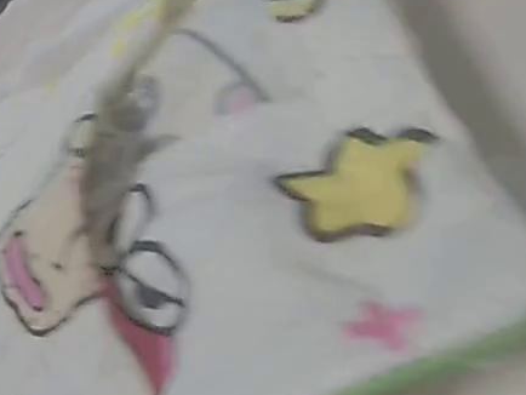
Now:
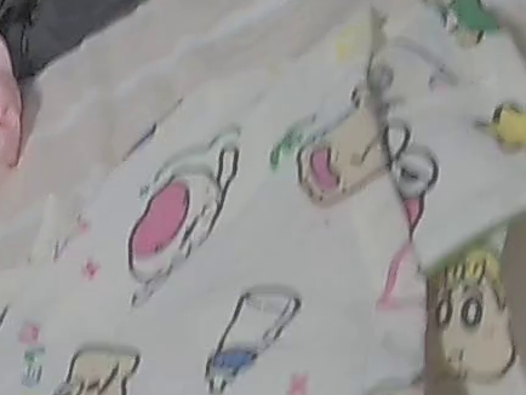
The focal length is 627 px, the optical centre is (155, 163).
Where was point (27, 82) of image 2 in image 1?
out of view
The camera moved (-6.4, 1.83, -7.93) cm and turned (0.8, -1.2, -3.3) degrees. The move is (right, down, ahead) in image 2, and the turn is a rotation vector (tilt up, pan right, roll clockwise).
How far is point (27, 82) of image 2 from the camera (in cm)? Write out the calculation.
Same point in image 1: out of view, so can't triangulate
Estimated depth ≈ 52.2 cm
